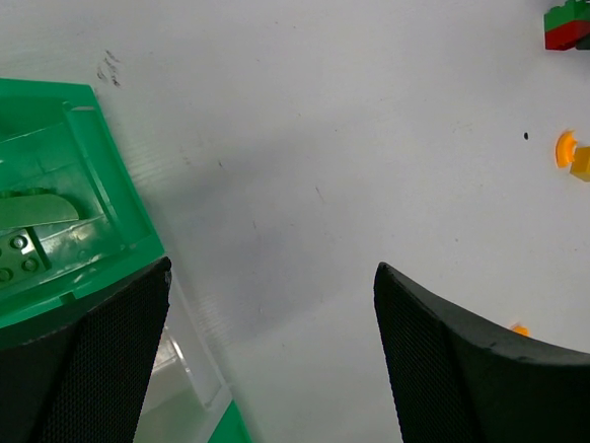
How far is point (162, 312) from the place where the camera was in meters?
0.14

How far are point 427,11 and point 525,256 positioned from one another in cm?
28.1

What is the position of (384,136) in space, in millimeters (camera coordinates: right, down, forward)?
(83, -79, 368)

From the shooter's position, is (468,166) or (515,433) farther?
(468,166)

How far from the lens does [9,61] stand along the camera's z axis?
0.26 m

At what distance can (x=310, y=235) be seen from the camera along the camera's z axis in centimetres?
34.5

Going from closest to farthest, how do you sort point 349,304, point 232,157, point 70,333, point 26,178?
point 70,333, point 26,178, point 232,157, point 349,304

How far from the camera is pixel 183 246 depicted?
305 mm

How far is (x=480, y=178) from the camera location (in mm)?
414

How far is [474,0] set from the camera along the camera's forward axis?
402 mm

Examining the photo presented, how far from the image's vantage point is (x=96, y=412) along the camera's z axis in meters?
0.09

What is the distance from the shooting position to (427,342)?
0.307 feet

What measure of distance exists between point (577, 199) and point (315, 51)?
364 mm

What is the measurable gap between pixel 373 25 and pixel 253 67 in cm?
12.4

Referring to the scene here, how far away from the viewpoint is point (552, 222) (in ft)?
1.50

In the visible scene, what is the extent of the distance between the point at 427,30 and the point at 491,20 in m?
0.09

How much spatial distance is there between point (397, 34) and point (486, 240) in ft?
0.74

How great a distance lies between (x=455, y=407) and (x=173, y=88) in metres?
0.29

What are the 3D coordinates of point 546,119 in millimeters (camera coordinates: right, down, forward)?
(283, -115, 447)

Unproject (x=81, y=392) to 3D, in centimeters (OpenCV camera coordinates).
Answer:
(-4.7, 3.8, 8.6)

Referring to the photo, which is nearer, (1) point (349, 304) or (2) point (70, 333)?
(2) point (70, 333)

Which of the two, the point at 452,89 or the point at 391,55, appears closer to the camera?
the point at 391,55

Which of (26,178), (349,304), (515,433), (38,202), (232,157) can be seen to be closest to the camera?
(515,433)
